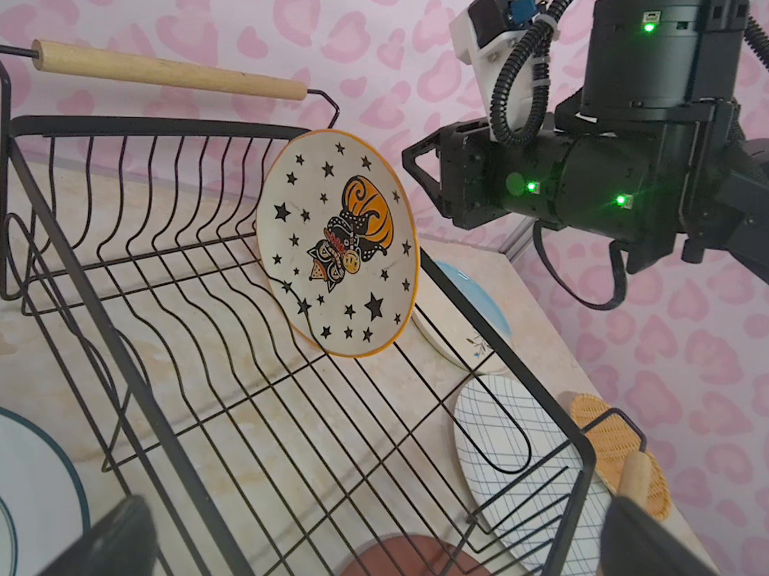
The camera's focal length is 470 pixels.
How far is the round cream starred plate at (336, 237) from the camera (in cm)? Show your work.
True size ≈ 21.6 cm
Opposite edges: (321, 130), (353, 355)
Size in pixels = sqrt((353 - 321)^2 + (355 - 130)^2) = 227 px
Depth = focal length * true size / size in pixels = 470 * 21.6 / 227 = 44.7 cm
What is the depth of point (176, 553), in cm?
33.3
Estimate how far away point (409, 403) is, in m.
0.554
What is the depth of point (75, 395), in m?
0.364
